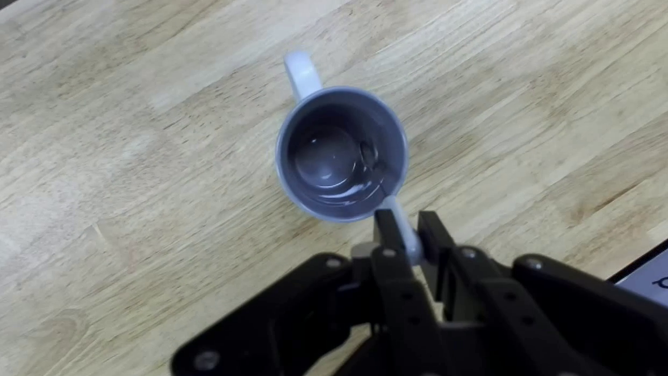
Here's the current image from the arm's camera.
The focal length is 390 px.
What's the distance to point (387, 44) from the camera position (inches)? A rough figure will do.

15 in

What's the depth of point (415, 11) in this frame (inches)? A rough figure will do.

15 in

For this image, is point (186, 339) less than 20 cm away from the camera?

no

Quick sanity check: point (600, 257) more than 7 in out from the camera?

yes

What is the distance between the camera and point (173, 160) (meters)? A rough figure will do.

0.36 m

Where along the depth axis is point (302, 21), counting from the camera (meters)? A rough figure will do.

0.36 m

